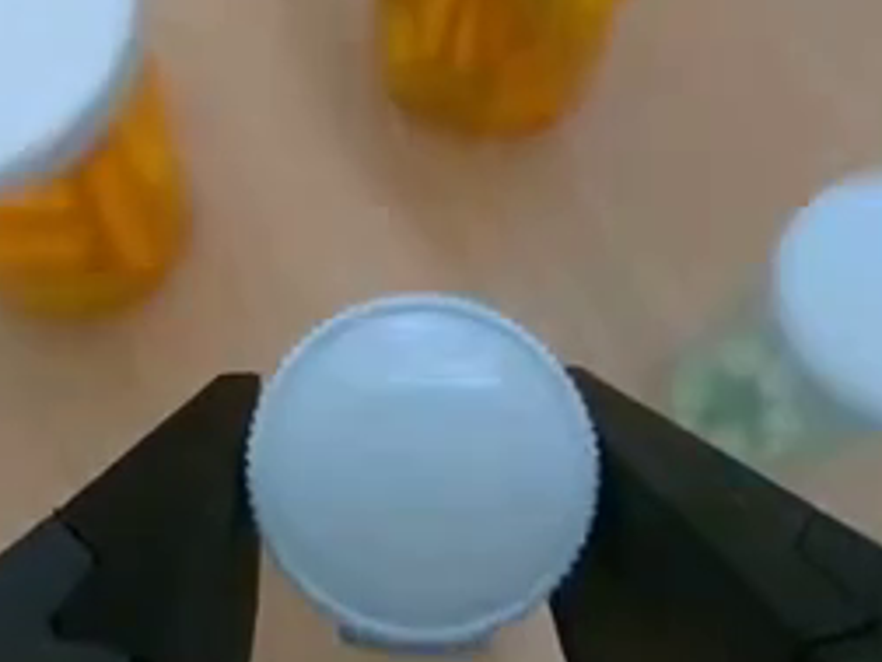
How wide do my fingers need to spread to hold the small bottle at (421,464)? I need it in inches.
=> It's about 1.0 inches across.
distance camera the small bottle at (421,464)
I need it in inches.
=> I'd say 3.4 inches.
